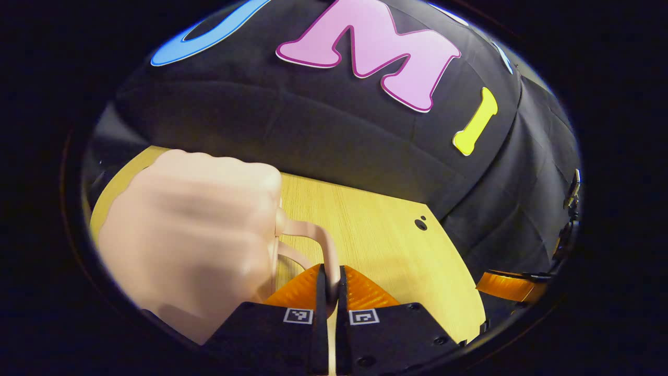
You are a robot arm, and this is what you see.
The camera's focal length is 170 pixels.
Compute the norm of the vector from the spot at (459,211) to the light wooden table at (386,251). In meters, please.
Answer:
0.617 metres
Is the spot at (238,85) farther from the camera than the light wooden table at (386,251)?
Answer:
no
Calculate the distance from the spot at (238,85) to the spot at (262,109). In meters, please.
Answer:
0.085 metres
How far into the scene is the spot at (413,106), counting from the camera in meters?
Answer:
0.313 metres
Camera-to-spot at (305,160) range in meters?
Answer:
0.420 metres
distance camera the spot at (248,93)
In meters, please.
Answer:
0.240 metres
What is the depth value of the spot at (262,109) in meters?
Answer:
0.280 metres
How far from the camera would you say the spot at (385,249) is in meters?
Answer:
0.419 metres
